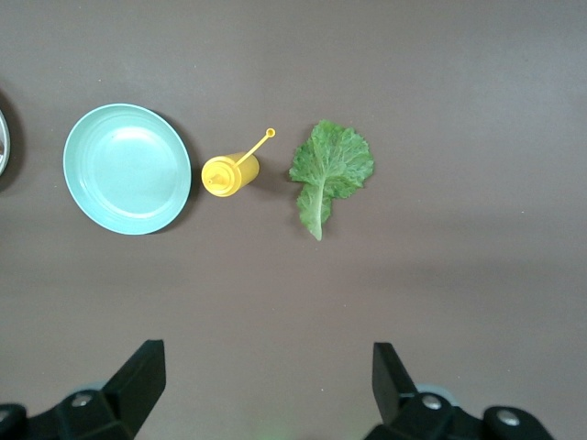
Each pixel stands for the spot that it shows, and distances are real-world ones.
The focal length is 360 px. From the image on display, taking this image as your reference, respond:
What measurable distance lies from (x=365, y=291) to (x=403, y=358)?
143mm

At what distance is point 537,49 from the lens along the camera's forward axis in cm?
49.1

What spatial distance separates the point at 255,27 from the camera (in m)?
0.503

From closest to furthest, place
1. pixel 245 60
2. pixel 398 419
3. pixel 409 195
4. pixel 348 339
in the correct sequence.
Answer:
pixel 398 419, pixel 245 60, pixel 409 195, pixel 348 339

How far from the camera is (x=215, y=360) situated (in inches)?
24.94

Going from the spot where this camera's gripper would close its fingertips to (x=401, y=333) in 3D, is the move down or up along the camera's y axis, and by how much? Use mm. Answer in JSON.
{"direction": "down", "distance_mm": 130}

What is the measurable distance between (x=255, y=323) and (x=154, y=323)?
17.9 centimetres

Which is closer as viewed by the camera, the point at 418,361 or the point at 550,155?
the point at 550,155

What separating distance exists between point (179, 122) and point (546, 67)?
536mm

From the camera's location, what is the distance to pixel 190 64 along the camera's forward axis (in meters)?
0.519

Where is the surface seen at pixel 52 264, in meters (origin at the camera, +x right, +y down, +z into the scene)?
(-0.419, 0.074, 0.606)

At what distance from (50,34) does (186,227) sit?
34.5cm

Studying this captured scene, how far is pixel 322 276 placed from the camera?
58.6 cm

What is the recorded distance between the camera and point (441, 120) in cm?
52.0

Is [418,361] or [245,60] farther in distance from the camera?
[418,361]

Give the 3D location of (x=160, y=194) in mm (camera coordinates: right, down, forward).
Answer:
(-214, -42, 561)

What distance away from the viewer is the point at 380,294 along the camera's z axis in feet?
1.927

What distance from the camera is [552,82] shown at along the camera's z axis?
50.0 centimetres

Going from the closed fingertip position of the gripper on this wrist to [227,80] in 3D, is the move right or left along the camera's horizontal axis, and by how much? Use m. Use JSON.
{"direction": "left", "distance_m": 0.091}

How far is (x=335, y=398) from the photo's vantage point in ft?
2.094

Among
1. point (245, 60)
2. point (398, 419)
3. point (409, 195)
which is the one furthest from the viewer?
point (409, 195)

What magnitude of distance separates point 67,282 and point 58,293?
0.029 m

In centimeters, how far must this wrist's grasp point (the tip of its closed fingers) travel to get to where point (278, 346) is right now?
48.3

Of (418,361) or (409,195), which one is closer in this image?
(409,195)

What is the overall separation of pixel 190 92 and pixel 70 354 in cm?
52.1

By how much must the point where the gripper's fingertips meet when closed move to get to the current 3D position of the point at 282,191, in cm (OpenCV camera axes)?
(-0.9, -10.7, 39.3)

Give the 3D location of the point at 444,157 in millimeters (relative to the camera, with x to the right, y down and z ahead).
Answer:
(223, -97, 532)
